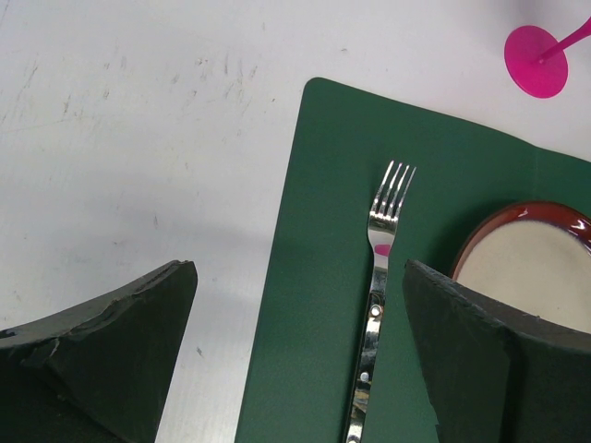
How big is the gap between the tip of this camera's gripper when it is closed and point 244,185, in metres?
0.125

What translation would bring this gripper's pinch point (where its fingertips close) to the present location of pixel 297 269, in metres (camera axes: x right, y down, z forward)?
(0.001, 0.014, 0.111)

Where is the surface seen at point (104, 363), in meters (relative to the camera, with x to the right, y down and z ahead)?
(-0.044, 0.032, 0.083)

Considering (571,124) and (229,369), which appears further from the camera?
(571,124)

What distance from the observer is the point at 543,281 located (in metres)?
0.301

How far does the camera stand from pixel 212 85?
26.4 cm

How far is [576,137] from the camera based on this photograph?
0.348m

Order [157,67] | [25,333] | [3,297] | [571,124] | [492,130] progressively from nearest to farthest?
[25,333], [3,297], [157,67], [492,130], [571,124]

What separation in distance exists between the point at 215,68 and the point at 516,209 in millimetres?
261

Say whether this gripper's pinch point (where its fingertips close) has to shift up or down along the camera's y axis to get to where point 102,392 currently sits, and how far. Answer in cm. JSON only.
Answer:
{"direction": "down", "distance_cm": 2.1}

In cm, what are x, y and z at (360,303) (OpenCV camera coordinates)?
(4.8, 5.8, 26.8)

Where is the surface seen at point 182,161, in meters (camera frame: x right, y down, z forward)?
(-0.079, -0.044, 0.251)

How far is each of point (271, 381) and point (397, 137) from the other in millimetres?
210

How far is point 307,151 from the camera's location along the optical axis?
27.5cm

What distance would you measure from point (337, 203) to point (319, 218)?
1.9 centimetres

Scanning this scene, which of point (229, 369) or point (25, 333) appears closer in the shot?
point (25, 333)

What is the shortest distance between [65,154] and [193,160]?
81 mm

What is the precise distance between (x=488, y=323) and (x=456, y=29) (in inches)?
13.19

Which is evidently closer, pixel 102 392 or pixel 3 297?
pixel 102 392

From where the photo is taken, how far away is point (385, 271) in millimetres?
270

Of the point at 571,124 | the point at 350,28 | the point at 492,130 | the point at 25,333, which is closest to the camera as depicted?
the point at 25,333

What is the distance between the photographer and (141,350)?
0.102 m

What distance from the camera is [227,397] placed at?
0.237 metres

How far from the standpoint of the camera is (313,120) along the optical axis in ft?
0.918

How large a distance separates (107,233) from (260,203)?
103mm

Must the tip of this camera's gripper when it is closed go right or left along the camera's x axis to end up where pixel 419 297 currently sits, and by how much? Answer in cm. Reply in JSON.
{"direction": "right", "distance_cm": 4.4}

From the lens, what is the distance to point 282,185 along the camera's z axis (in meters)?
0.267
